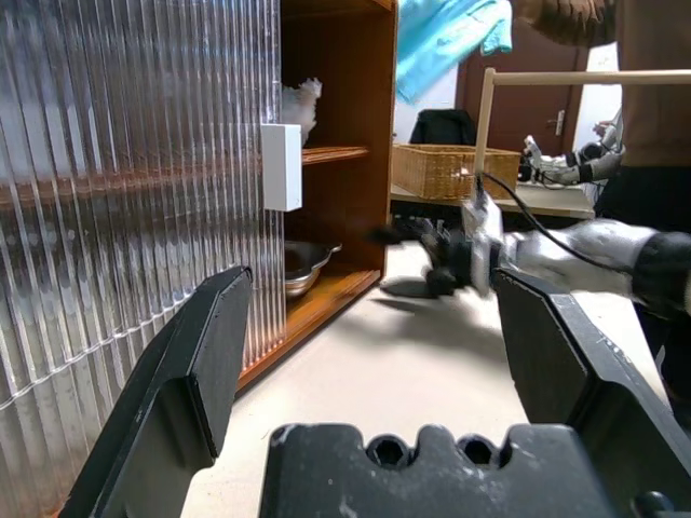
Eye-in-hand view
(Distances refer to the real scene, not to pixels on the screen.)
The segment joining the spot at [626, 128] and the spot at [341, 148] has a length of 74 centimetres.
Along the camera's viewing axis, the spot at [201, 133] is 25 centimetres out.
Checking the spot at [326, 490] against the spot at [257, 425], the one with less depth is the spot at [326, 490].
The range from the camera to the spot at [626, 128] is 87 centimetres.
